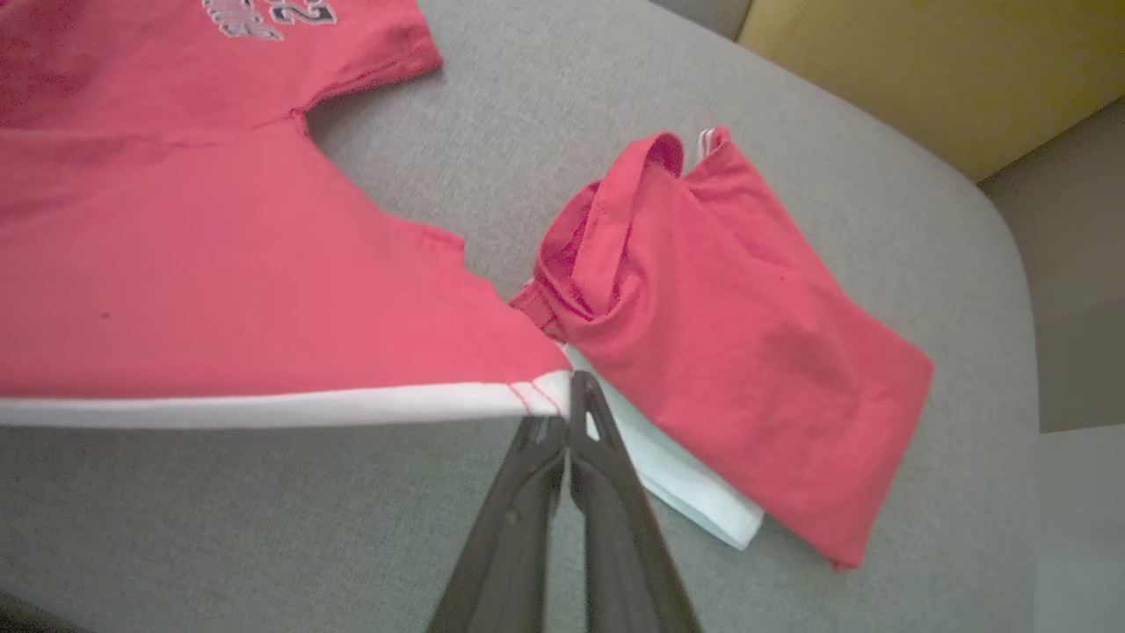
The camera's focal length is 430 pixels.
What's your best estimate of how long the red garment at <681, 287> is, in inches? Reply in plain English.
8.2 inches end to end.

